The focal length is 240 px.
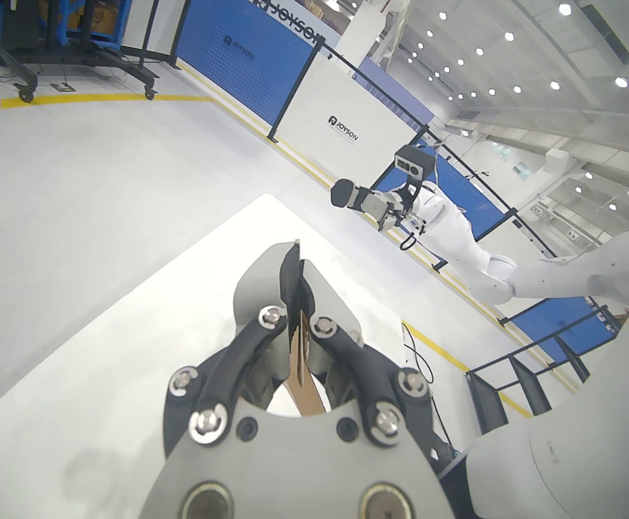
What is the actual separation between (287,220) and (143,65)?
292.2cm

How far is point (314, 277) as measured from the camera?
11.6 cm

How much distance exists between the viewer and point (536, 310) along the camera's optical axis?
2.947 meters

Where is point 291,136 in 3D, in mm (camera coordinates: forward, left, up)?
(2926, 122, 1591)

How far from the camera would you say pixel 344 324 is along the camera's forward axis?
0.295 ft

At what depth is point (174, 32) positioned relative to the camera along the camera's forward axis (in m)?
2.602

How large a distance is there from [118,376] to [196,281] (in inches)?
7.03

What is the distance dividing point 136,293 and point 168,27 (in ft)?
12.322

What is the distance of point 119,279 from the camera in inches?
36.40

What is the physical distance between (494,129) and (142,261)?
21.377 feet

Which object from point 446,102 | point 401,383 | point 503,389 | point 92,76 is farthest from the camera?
point 446,102

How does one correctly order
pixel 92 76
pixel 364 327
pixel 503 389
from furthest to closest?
pixel 503 389, pixel 92 76, pixel 364 327

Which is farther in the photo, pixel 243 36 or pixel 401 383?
pixel 243 36

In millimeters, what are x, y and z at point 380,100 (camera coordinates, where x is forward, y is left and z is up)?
(2527, -877, 1807)

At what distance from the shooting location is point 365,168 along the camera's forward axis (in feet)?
9.356

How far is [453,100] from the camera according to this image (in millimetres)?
4995

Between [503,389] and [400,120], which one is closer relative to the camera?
[503,389]

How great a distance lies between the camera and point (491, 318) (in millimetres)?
3097

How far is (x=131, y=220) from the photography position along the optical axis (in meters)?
1.128

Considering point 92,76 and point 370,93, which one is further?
point 370,93

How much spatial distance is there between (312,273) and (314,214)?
2255 mm

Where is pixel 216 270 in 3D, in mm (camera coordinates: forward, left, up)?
(446, 160, -14)

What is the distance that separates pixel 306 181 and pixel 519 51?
4361mm
